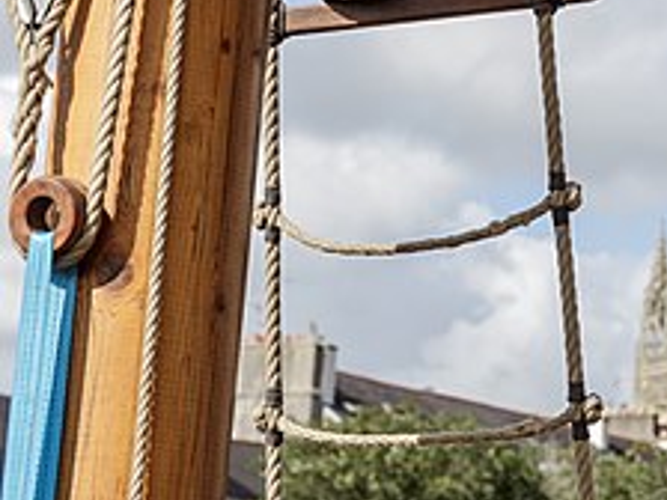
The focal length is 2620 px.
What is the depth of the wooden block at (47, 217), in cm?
311.3
